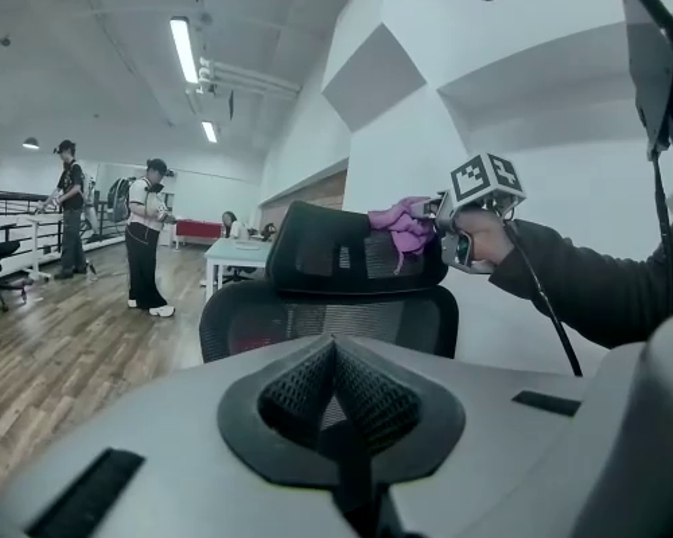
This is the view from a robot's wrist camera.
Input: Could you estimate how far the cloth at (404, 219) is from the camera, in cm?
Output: Maybe 37.8cm.
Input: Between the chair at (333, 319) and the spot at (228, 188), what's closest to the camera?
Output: The chair at (333, 319), by the look of it.
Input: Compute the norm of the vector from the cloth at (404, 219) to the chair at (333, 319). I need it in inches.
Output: The distance is about 9.1in.
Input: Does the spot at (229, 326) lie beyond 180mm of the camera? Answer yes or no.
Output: Yes.
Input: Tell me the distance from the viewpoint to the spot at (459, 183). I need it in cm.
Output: About 24.0cm.
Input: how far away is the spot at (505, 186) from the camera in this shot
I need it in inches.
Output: I'd say 7.8in.
